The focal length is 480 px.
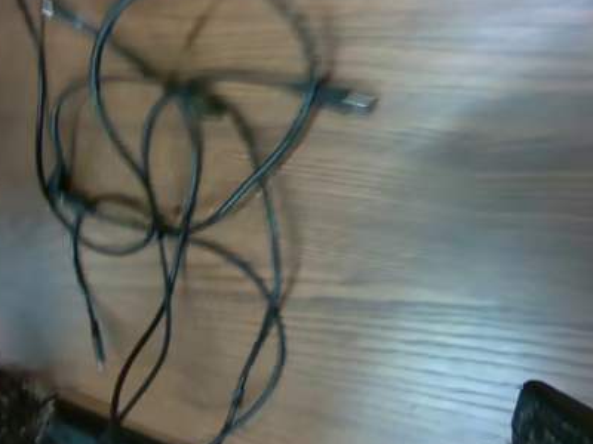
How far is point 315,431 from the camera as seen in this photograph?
1.151 feet

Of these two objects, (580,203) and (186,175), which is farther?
(186,175)

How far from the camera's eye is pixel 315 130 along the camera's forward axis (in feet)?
0.917

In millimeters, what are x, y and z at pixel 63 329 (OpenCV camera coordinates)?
(-228, 105, 459)

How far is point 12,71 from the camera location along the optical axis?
380 mm

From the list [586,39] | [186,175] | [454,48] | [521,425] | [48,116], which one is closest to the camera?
[521,425]

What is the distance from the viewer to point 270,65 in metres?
0.280

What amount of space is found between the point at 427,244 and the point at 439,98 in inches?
3.13

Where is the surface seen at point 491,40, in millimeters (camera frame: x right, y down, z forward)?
(91, -85, 226)

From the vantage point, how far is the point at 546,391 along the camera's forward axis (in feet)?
0.282

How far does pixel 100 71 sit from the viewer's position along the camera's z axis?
0.339 metres

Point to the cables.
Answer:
(183, 104)

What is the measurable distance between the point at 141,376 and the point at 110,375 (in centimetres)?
4.3

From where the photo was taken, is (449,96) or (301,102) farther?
(301,102)

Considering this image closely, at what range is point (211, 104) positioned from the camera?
0.305 m

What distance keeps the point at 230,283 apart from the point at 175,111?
125mm

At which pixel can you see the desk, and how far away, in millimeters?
(524, 231), 245 millimeters

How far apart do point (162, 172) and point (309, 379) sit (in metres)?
0.180

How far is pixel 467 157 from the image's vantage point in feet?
0.809
